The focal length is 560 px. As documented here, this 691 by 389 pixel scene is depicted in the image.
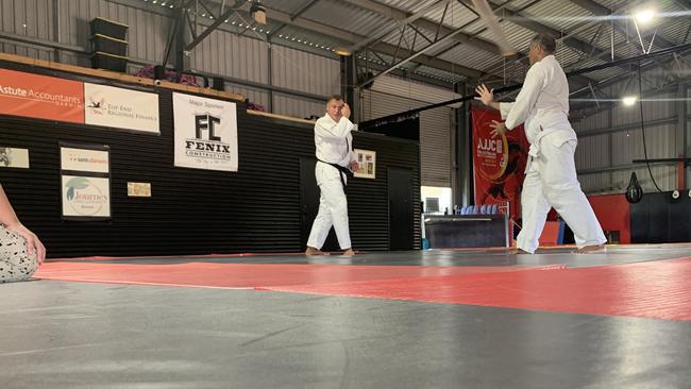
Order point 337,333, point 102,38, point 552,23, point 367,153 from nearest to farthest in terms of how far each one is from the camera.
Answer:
1. point 337,333
2. point 102,38
3. point 367,153
4. point 552,23

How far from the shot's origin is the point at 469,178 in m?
16.5

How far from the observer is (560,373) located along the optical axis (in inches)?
23.8

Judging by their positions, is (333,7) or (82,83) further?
(333,7)

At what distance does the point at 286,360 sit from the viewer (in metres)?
0.70

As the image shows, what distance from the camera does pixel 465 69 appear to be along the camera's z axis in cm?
1583

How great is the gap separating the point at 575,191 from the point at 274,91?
914 cm

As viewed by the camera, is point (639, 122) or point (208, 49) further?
point (639, 122)

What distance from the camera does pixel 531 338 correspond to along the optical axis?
2.65 feet

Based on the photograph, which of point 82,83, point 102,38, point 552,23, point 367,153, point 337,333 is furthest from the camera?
point 552,23

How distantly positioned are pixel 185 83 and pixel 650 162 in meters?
13.1

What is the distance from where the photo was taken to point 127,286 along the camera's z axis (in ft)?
6.76

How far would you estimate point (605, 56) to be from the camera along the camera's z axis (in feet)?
51.0

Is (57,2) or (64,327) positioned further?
(57,2)

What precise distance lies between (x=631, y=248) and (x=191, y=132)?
218 inches

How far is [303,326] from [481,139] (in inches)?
645

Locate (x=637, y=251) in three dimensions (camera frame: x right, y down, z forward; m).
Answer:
(2.39, 0.47, 4.57)

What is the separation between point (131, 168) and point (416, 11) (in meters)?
7.45

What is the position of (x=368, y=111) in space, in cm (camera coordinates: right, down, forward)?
(57, -209, 1398)

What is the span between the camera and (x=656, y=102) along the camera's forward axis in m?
17.7

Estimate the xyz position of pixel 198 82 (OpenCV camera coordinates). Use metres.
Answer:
(-2.77, -2.11, 10.48)

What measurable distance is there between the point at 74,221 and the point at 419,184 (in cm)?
667

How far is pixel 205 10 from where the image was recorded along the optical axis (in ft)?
34.4
